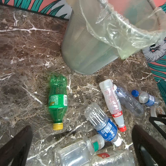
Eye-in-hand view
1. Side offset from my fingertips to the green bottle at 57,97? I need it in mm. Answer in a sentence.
The side offset from the fingertips to the green bottle at 57,97 works out to 69 mm to the left.
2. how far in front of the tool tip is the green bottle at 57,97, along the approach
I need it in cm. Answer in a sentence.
The along-axis distance from the fingertips to the green bottle at 57,97 works out to 18.5 cm.
